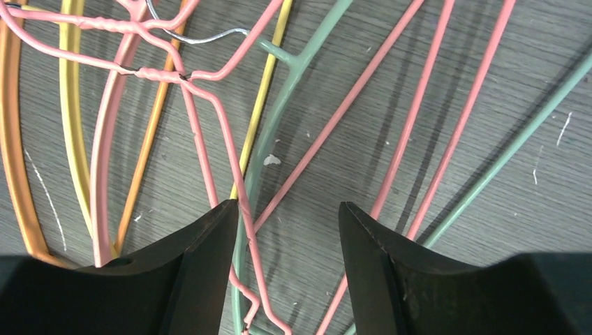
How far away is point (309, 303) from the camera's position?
0.647 feet

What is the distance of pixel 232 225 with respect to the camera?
0.450 ft

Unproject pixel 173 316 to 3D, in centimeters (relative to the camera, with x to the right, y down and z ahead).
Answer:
(-2.8, 3.4, 7.0)

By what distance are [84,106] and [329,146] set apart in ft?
0.541

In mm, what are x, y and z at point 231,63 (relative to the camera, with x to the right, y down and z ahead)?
(-33, -58, 163)

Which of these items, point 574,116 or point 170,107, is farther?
point 170,107

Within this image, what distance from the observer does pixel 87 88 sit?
0.197 meters

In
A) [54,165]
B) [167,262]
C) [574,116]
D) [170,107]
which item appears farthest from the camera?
[54,165]

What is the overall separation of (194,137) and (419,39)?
0.138 m

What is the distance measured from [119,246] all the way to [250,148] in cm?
12.2

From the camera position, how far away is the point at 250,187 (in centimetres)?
18.6

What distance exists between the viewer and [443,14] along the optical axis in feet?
0.490

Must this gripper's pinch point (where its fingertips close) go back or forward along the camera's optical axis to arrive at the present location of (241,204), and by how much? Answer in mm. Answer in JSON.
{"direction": "forward", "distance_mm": 34}

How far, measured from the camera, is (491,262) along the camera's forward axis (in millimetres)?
171

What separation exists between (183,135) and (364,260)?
14.0cm

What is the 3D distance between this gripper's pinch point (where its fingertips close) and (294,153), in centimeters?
4.2

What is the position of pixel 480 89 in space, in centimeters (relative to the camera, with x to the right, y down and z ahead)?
(9.7, -4.2, 15.4)

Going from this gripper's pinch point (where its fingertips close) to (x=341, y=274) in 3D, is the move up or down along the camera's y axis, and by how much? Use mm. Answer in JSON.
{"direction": "down", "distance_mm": 47}

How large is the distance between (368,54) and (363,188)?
0.242 feet

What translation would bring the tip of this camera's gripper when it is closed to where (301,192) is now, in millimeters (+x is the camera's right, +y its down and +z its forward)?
(9, -5, 34)

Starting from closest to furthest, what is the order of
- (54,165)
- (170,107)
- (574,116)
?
(574,116)
(170,107)
(54,165)

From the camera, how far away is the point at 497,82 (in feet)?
0.499

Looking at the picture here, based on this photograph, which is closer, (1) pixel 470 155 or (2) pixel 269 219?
(1) pixel 470 155

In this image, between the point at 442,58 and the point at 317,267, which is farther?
the point at 317,267

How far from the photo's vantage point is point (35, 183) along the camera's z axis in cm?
22.0

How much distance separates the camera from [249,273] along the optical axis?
20.2 centimetres

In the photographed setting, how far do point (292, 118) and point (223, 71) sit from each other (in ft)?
0.151
